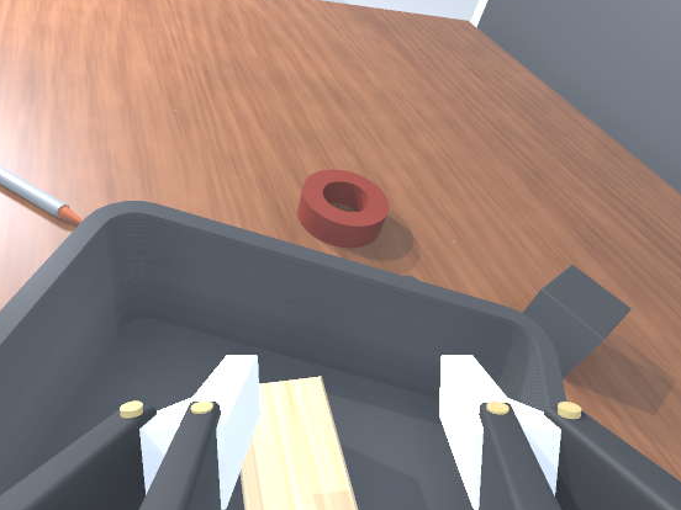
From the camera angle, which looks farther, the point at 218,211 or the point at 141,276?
the point at 218,211

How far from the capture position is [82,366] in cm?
20.1

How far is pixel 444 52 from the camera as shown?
62.5cm

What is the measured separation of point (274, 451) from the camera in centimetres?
16.2

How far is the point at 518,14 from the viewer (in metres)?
0.702

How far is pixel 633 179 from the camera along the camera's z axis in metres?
0.490

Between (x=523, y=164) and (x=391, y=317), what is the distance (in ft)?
1.016

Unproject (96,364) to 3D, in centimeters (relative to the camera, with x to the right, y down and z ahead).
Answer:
(-10.8, 4.8, 21.5)

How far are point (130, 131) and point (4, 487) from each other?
0.248 meters

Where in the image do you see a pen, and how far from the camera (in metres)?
[17,185], 0.273 metres

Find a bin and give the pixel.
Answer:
(211, 301)

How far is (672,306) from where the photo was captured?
0.353 meters

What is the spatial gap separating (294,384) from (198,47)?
395 millimetres

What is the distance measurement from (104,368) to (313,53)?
41.4 cm

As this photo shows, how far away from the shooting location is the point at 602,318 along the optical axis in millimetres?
262

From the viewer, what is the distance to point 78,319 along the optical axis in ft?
0.608

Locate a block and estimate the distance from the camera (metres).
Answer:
[297, 476], 0.158 metres

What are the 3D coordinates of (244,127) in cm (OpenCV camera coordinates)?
(-7.6, -10.1, 38.5)
